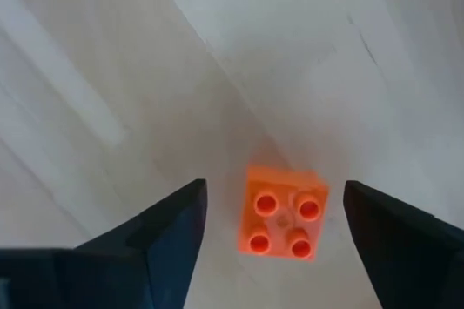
What's the fingertip-to-target distance if the target is the orange block at column 285, row 225? Reply in plain English. My estimate: 0.012 m.
